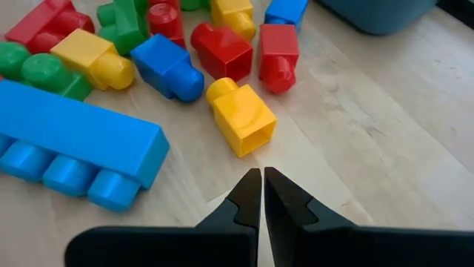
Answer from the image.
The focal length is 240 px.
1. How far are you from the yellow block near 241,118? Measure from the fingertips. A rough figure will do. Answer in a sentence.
The yellow block near 241,118 is located 65 millimeters from the end effector's fingertips.
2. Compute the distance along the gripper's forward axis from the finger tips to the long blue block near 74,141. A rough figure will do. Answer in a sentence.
The forward distance from the fingertips along the approach axis to the long blue block near 74,141 is 45 millimeters.
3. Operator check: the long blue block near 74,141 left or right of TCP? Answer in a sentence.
For alignment with the long blue block near 74,141, the direction of travel is left.
